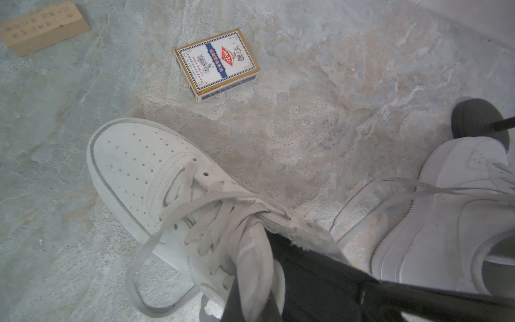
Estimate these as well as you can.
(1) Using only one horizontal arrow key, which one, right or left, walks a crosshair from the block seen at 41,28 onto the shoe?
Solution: Right.
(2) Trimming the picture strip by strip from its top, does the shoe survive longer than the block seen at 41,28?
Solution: Yes.
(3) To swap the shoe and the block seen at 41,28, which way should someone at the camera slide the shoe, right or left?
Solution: Left.
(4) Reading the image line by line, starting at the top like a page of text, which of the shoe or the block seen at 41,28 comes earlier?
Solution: The block.
